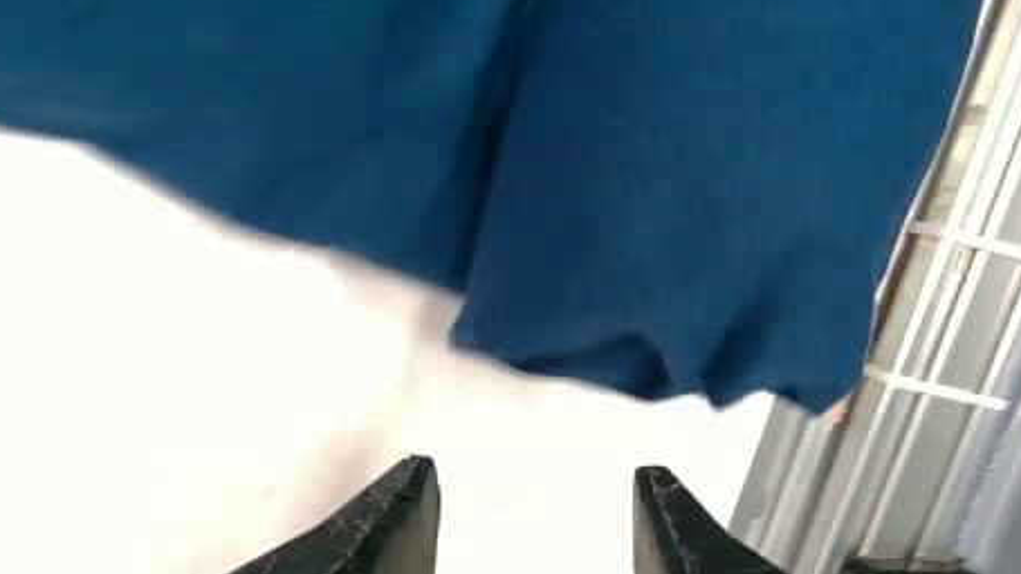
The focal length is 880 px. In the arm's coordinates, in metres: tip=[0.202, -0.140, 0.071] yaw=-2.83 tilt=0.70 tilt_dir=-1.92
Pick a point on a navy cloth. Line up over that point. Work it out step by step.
Navy cloth: pixel (295, 28)
Where the gripper would land: (418, 376)
Gap right in the image ≈ -0.025 m
Gap up in the image ≈ 0.073 m
Image right, in the arm's axes = (cos(yaw), sin(yaw)) = (cos(-2.83), sin(-2.83)) = (-0.952, -0.307)
Image up, in the arm's axes = (-sin(yaw), cos(yaw)) = (0.307, -0.952)
Move = gap right · image right + gap up · image up = -0.025 · (-0.952, -0.307) + 0.073 · (0.307, -0.952) = (0.046, -0.062) m
Goal = tip + move = (0.202, -0.140) + (0.046, -0.062) = (0.248, -0.202) m
Distance to move = √(0.046² + (-0.062)²) = 0.077 m
Lined up already (within 0.02 m)? 0.077 ≥ 0.02, so no
